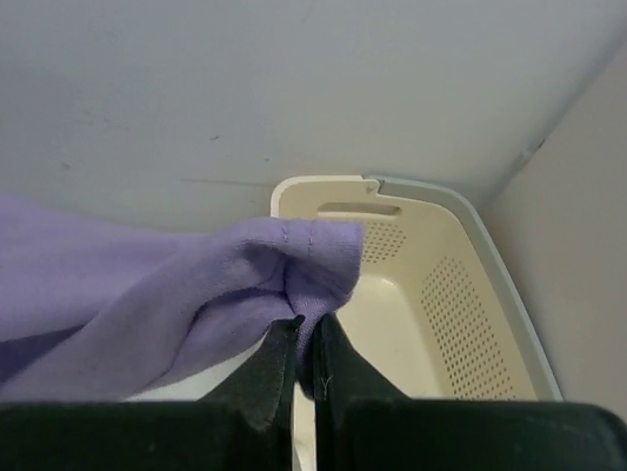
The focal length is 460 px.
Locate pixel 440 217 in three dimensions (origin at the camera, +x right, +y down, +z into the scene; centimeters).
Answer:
(16.2, -2.3, 59.4)

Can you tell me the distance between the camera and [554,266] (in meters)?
0.477

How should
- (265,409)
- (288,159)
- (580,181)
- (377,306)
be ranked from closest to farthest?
(265,409) → (580,181) → (288,159) → (377,306)

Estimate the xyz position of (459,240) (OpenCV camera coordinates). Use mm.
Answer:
(182, 7, 580)

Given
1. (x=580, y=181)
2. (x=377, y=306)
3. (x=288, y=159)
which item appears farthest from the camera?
(x=377, y=306)

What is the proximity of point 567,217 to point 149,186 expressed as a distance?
1.518ft

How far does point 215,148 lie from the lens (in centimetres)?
51.2

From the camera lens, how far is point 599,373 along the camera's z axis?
408mm

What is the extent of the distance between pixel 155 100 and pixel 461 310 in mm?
425

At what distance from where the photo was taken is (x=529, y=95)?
475 mm

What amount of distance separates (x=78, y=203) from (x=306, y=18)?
1.185 ft

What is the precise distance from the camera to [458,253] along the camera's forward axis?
0.584 m

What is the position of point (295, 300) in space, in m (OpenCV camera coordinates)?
(-0.005, 0.019, 0.134)

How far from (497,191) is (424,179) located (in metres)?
0.099

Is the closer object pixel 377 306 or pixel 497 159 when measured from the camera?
pixel 497 159

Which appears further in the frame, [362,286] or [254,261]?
[362,286]

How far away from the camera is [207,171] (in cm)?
53.8

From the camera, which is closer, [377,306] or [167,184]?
[167,184]

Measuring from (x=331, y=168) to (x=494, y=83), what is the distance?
0.638ft

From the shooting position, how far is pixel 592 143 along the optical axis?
1.473ft

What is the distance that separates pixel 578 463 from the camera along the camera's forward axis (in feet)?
0.102

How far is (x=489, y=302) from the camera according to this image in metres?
0.524

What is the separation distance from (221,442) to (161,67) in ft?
1.471
